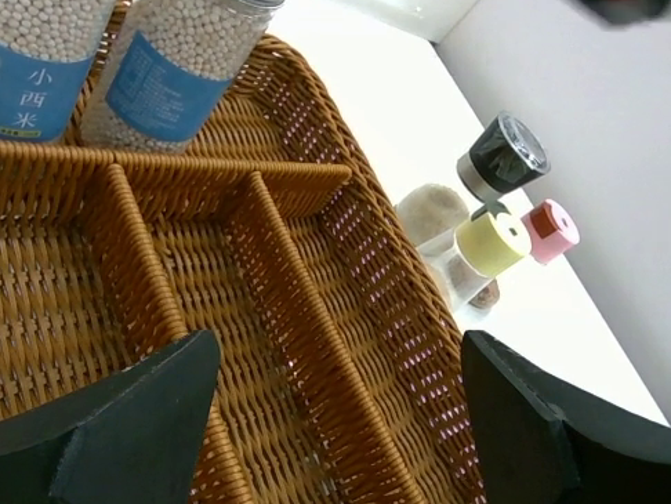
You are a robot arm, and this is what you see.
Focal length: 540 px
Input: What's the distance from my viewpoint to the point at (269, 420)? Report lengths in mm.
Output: That's 293 mm.
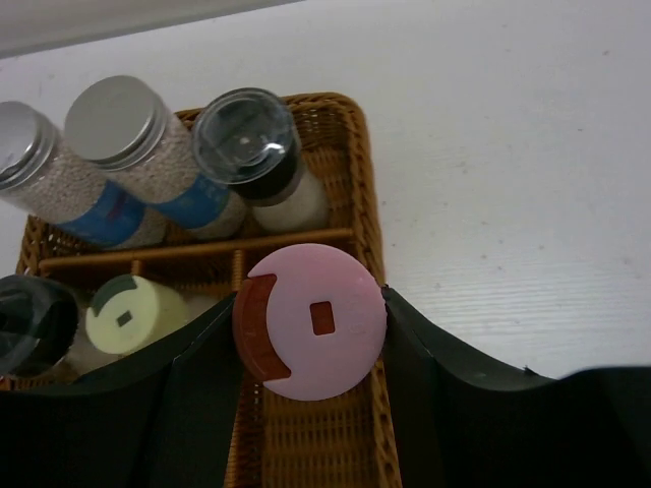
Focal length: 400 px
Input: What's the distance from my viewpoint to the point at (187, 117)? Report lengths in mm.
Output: That's 344 mm.
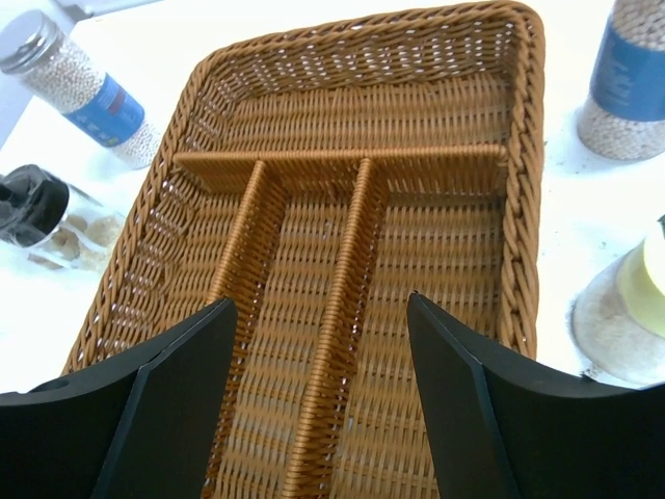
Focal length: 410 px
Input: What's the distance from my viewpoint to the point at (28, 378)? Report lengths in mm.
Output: That's 377 mm.
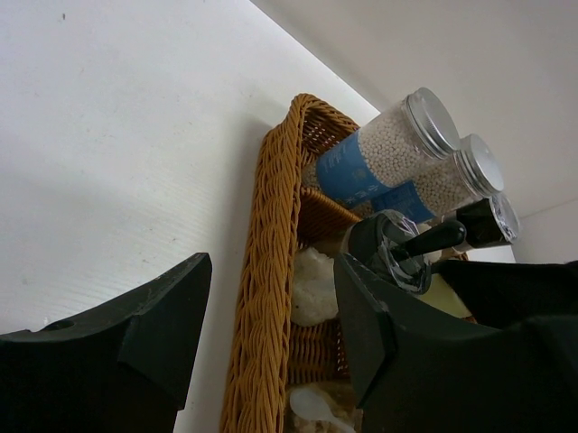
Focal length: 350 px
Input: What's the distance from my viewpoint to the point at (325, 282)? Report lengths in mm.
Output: That's 266 mm.
